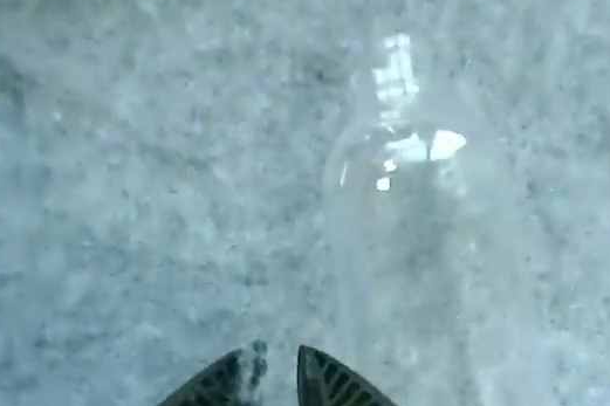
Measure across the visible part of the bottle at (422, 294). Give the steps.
True size ≈ 5.3 cm
Endpoints: (338, 304), (534, 281)
Size in pixels = √((534 - 338)² + (304 - 281)²) = 197 px
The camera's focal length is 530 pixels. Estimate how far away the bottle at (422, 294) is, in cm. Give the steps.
Depth = focal length × true size / size in pixels = 530 × 5.3 / 197 = 14.3 cm
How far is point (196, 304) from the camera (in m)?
0.131
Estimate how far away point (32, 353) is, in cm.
12.5
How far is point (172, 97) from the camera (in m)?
0.135
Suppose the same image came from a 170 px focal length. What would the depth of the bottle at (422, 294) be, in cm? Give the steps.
Depth = focal length × true size / size in pixels = 170 × 5.3 / 197 = 4.6 cm
